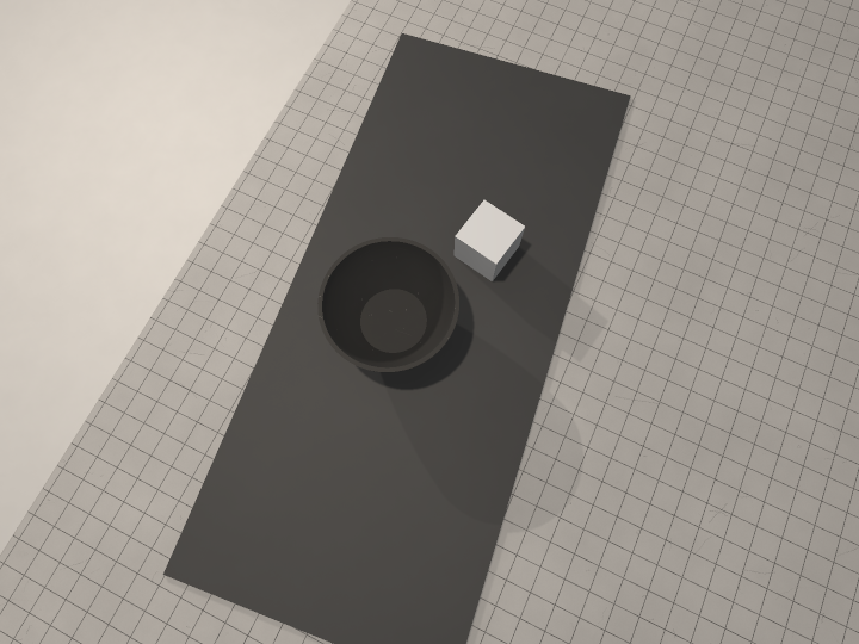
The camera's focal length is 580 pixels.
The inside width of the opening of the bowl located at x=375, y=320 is 91 millimeters.
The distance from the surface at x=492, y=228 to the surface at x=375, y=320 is 111 millimeters.
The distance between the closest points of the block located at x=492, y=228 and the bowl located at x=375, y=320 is 26 millimeters.
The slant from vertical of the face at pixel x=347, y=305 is 31 degrees.
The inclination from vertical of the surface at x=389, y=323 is 90 degrees.
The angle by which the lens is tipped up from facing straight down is 16 degrees.
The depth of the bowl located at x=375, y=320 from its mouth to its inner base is 44 millimeters.
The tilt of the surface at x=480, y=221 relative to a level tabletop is 0 degrees.
